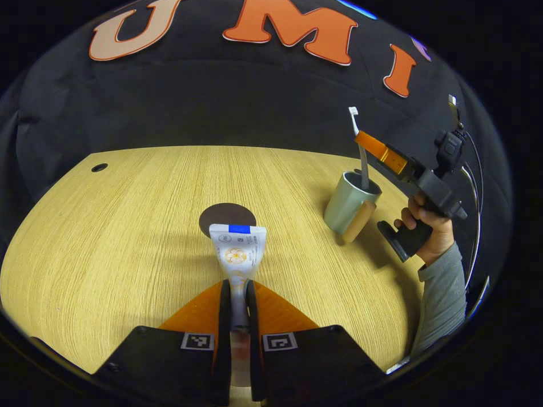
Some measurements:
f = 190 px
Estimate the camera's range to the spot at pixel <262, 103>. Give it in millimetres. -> It's about 470 millimetres away.
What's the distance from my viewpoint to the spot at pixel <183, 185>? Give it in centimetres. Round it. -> Roughly 37 centimetres from the viewpoint.
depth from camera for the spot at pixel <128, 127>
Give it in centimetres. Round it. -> About 39 centimetres from the camera.
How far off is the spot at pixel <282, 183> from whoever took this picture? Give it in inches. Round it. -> 17 inches from the camera.
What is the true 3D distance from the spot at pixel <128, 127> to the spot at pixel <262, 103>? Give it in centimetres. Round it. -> Best guess: 43 centimetres.
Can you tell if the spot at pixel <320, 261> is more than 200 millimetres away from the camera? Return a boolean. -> True
